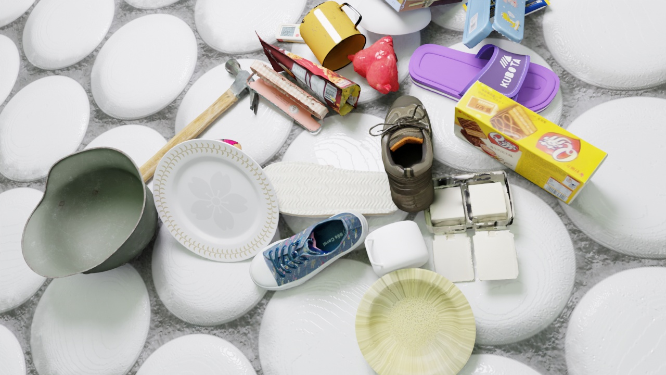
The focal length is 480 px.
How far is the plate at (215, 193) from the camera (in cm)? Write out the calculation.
Edges: (153, 200), (277, 200)
Physical size across the view ≈ 22.4 cm
Size in the image = 277 − 153 = 124 px
Depth = focal length × physical size / size in the image = 480 × 22.4 / 124 = 86.7 cm
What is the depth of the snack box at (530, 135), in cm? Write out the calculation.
Edges: (456, 104), (589, 180)
Physical size across the view ≈ 25.0 cm
Size in the image = √((589 − 456)² + (180 − 104)²) = 153 px
Depth = focal length × physical size / size in the image = 480 × 25.0 / 153 = 78.4 cm
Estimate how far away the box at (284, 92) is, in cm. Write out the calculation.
Edges: (250, 66), (322, 119)
Physical size across the view ≈ 17.6 cm
Size in the image = √((322 − 250)² + (119 − 66)²) = 89 px
Depth = focal length × physical size / size in the image = 480 × 17.6 / 89 = 94.9 cm
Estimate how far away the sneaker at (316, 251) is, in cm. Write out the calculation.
Edges: (252, 279), (368, 227)
Physical size across the view ≈ 21.6 cm
Size in the image = √((368 − 252)² + (279 − 227)²) = 127 px
Depth = focal length × physical size / size in the image = 480 × 21.6 / 127 = 81.6 cm
